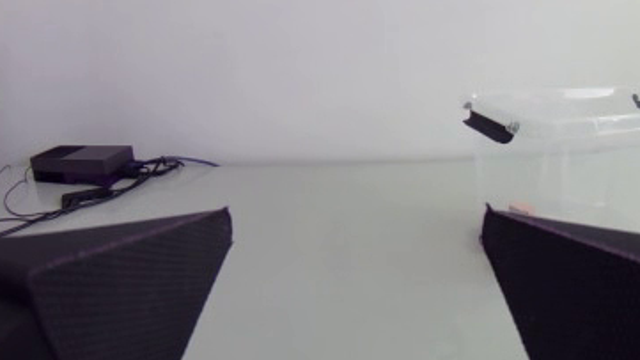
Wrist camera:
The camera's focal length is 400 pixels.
**Compared with the spot at 630,98, is the spot at 486,57 farther from the camera?**
Yes.

**Compared with the spot at 302,48, is the spot at 451,291 farther from the camera?**
No.

**Compared with the spot at 341,109, is the spot at 486,348 farther from the camera?**
No.

**camera to the spot at 398,110 distance pls
Give it in centimeters.**
About 77.7 cm.

**What is the distance between the spot at 486,57 and the spot at 302,48, measured point to point (centimeters)?**
About 36.9 cm.

**For the log: distance between the spot at 486,348 and the spot at 341,109 (centimeters)?**
About 57.5 cm.

